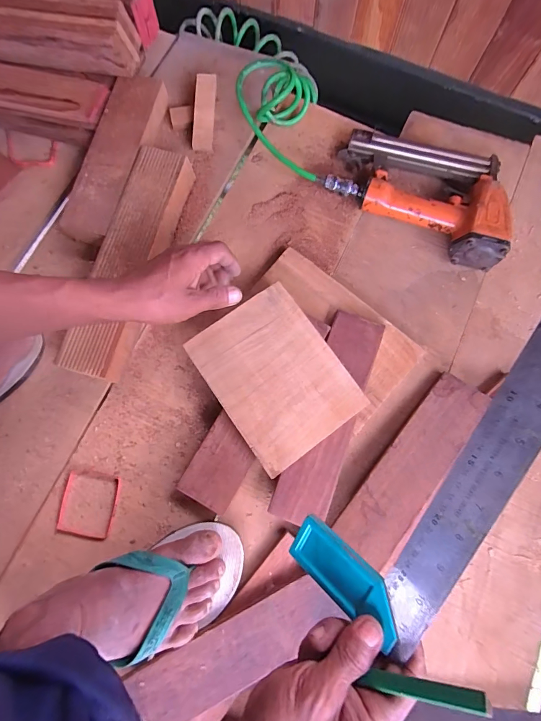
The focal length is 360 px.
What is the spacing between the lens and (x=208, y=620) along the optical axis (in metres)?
0.40

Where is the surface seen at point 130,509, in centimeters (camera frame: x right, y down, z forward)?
(-17.0, 18.0, 44.2)

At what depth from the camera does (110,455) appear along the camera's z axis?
17.89 inches

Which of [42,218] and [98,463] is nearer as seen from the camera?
[98,463]

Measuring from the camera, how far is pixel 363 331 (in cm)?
45.9

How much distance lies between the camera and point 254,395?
0.43 metres

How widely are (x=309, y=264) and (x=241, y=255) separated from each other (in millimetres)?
98

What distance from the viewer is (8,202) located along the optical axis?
1.745 ft

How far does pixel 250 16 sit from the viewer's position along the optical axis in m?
0.62

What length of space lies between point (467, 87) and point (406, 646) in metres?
0.72

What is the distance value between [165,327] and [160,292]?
0.14 m

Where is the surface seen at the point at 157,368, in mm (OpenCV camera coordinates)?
(-149, 10, 481)

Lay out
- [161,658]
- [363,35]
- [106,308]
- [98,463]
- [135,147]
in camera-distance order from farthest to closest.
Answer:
[363,35], [135,147], [98,463], [161,658], [106,308]

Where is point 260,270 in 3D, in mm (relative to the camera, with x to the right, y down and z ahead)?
(-13, -125, 504)

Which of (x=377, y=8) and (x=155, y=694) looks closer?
(x=155, y=694)

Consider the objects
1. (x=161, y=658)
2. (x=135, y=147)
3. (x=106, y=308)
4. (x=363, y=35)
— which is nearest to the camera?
(x=106, y=308)

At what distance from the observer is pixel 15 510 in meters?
0.44

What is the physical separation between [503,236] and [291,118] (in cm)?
34.9

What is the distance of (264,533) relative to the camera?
17.06 inches

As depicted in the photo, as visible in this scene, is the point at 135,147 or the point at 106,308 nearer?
the point at 106,308

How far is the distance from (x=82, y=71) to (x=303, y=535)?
2.263 ft

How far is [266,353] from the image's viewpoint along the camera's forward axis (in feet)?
1.45

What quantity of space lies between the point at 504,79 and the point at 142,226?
1.814 ft
